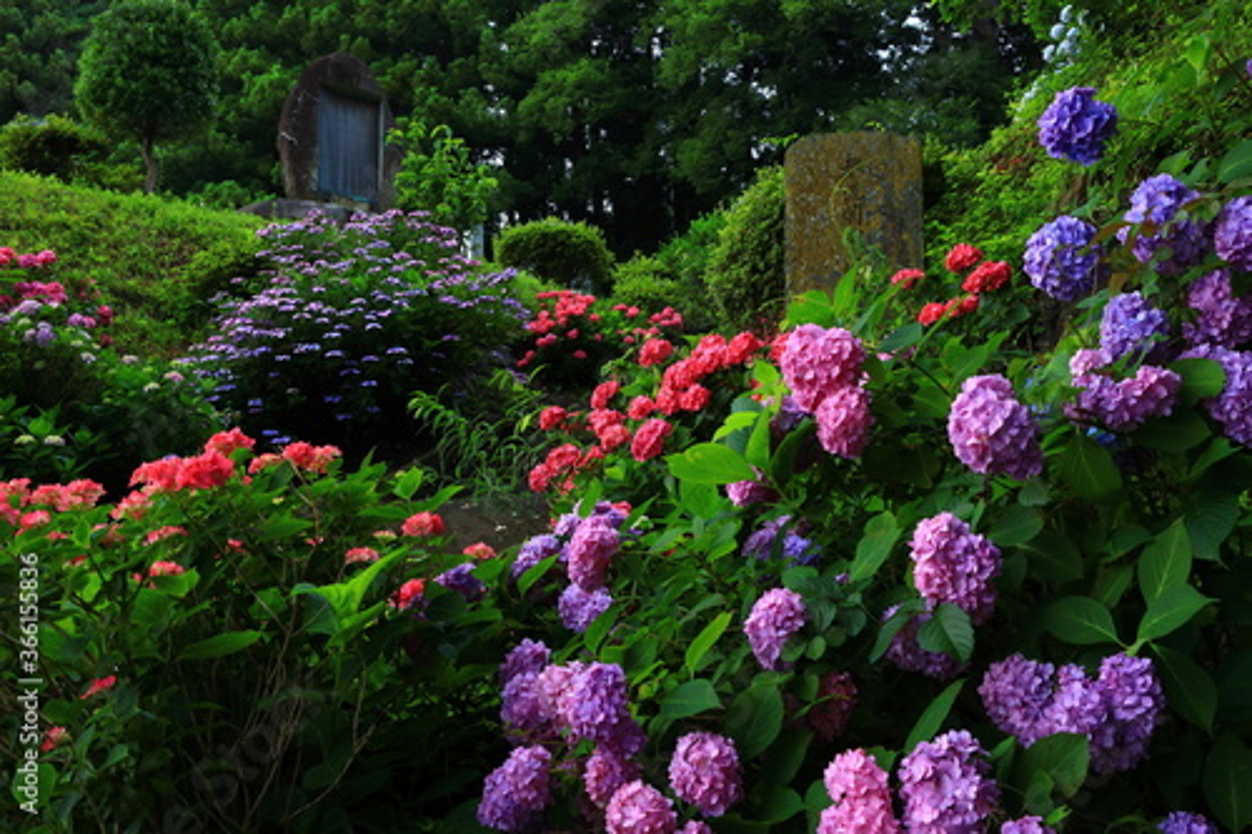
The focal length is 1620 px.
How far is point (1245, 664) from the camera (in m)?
2.649
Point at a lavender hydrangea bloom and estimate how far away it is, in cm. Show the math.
Location: (1125, 712)
Opposite edges: (1113, 772), (1135, 657)
Size in pixels = sqrt((1135 - 1113)^2 + (772 - 657)^2) = 117 px
True size ≈ 18.4 cm
Distance = focal length * true size / size in pixels = 1620 * 18.4 / 117 = 254.8 cm
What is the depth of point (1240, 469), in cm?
268.8
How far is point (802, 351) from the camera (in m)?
2.835
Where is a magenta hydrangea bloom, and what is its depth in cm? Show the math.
Location: (955, 567)
Opposite edges: (925, 519), (990, 617)
Size in pixels = sqrt((990 - 925)^2 + (617 - 519)^2) = 118 px
True size ≈ 18.8 cm
Distance = focal length * true size / size in pixels = 1620 * 18.8 / 118 = 258.1 cm
